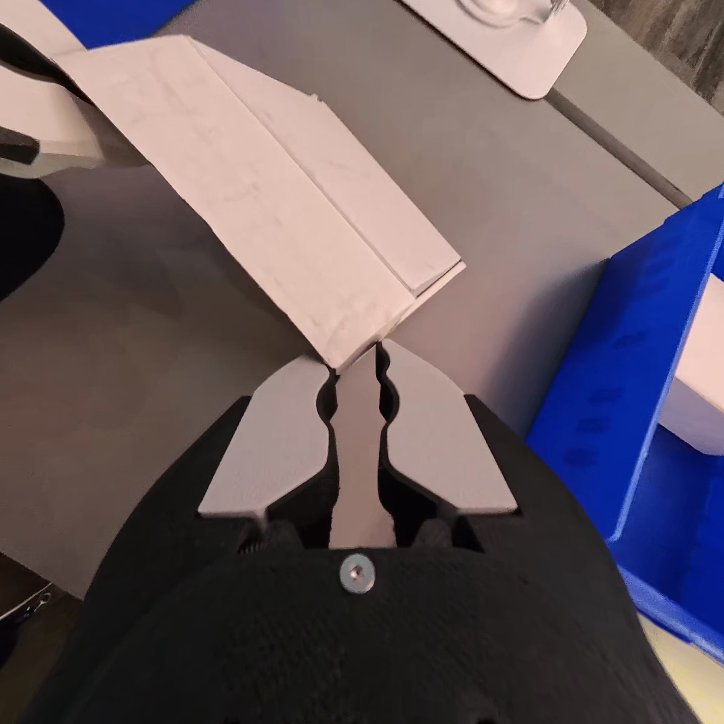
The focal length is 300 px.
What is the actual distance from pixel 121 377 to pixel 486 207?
0.333 meters

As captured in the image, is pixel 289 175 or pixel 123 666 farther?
pixel 289 175

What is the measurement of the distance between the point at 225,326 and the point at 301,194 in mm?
134

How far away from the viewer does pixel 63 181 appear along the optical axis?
0.720ft

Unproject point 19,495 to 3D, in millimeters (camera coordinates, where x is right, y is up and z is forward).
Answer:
(-208, -81, 185)

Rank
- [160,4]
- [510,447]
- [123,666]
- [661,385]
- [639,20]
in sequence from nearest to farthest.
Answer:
[123,666]
[510,447]
[661,385]
[160,4]
[639,20]

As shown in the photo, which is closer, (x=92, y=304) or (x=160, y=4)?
(x=92, y=304)

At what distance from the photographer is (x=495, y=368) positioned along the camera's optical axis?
0.863 feet

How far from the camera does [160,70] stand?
0.118 meters

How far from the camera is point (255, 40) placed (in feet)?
0.885

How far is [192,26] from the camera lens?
26.0 centimetres

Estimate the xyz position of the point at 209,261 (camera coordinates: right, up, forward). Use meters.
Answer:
(-0.116, 0.077, 0.231)

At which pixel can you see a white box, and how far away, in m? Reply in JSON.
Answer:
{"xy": [701, 372], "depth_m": 0.233}

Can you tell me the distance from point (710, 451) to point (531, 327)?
0.196 m

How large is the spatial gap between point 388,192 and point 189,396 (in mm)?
188

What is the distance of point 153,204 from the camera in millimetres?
229

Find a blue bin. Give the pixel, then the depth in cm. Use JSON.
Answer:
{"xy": [626, 391], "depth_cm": 18.8}

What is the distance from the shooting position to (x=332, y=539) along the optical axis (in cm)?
21.5

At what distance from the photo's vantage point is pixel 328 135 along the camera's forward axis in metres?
0.163
